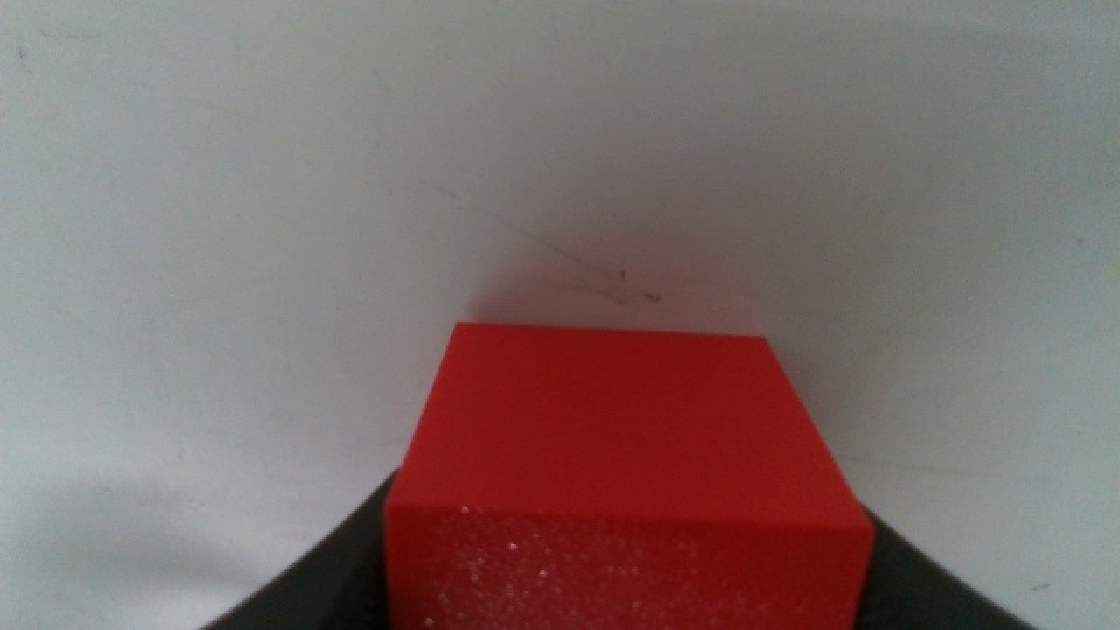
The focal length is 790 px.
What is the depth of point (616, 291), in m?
0.115
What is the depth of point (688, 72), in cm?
10.2
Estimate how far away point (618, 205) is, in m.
0.109
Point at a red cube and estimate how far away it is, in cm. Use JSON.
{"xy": [625, 473], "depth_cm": 8.4}
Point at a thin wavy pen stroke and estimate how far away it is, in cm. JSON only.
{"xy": [602, 286], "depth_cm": 11.5}
